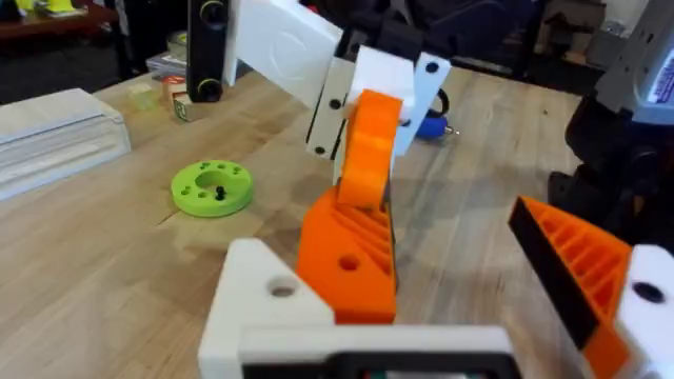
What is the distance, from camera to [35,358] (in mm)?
278

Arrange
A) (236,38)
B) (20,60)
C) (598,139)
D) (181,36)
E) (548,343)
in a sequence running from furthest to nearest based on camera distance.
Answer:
1. (20,60)
2. (181,36)
3. (598,139)
4. (548,343)
5. (236,38)

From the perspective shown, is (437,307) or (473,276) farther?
(473,276)

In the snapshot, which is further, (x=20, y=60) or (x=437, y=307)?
(x=20, y=60)

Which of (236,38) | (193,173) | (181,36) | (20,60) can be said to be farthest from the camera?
(20,60)

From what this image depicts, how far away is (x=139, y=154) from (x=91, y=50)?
10.140 feet

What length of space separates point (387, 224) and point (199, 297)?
0.781 feet

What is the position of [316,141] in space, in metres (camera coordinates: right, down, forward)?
(-0.012, -0.036, 0.270)

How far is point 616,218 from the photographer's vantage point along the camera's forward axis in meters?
0.40

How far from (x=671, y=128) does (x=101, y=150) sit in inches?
23.63

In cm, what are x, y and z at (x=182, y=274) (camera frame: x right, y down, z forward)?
(-13.8, 7.4, 35.0)

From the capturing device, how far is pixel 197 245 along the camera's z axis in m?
0.38

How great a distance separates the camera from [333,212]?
6.12 inches

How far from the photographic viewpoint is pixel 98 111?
472 mm

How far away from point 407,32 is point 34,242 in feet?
1.25

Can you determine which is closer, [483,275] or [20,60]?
[483,275]

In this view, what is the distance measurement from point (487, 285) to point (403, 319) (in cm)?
9.9

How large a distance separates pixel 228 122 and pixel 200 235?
0.25m

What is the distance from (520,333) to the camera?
335mm

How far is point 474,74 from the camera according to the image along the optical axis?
2.877ft

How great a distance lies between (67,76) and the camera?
98.09 inches

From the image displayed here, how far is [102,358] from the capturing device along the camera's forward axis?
282 mm

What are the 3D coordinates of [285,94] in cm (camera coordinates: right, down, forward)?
(-8.6, -17.8, 68.7)
